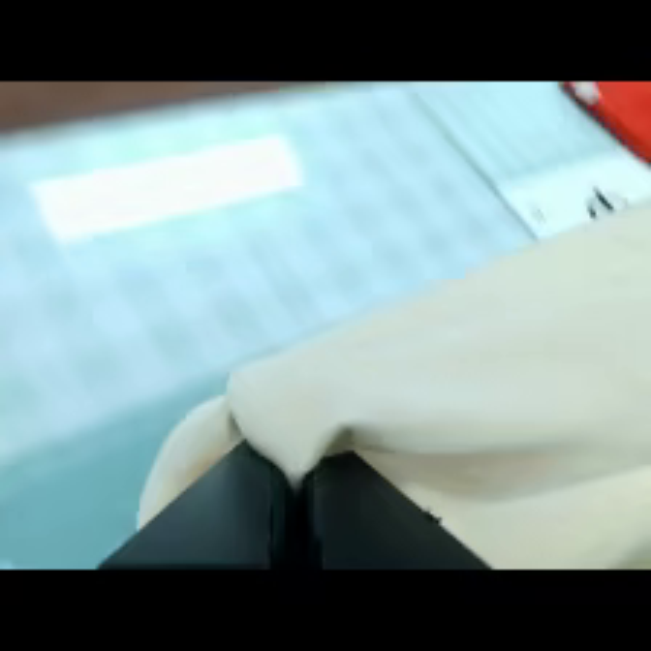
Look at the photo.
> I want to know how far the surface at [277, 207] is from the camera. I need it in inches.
The z-distance from the camera to the surface at [277, 207] is 33.7 in.
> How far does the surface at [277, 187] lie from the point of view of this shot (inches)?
The distance from the camera to the surface at [277, 187] is 34.4 in.
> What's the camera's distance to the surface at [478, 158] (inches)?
The surface at [478, 158] has a depth from the camera of 41.0 in.
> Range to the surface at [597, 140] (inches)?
Relative to the camera, the surface at [597, 140] sits at a depth of 46.5 in.
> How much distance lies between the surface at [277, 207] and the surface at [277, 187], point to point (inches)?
The Euclidean distance from the surface at [277, 207] to the surface at [277, 187] measures 1.4 in.
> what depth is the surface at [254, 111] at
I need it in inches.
The picture puts the surface at [254, 111] at a depth of 36.5 in.
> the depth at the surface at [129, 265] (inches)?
The camera is separated from the surface at [129, 265] by 29.0 in.
